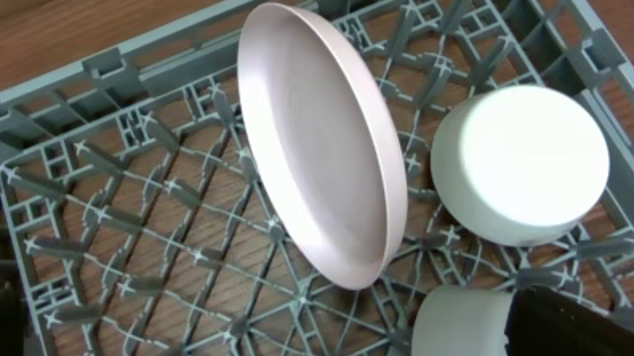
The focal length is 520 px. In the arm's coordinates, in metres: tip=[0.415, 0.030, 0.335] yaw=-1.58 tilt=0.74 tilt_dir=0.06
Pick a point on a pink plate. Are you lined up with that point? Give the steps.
Pink plate: pixel (327, 148)
Spot straight below the gripper: (292, 292)
Error right in the picture ≈ 0.026 m
Error up in the picture ≈ 0.099 m
Picture right, in the arm's axes = (cos(yaw), sin(yaw)) = (cos(-1.58), sin(-1.58)) = (-0.009, -1.000)
Picture up, in the arm's axes = (-sin(yaw), cos(yaw)) = (1.000, -0.009)
Move = error right × picture right + error up × picture up = 0.026 × (-0.009, -1.000) + 0.099 × (1.000, -0.009) = (0.099, -0.027) m
Goal = tip + move = (0.415, 0.030) + (0.099, -0.027) = (0.514, 0.003) m
Distance to move = √(0.099² + (-0.027)²) = 0.103 m
Lined up (within 0.02 m)? 0.103 ≥ 0.02, so no
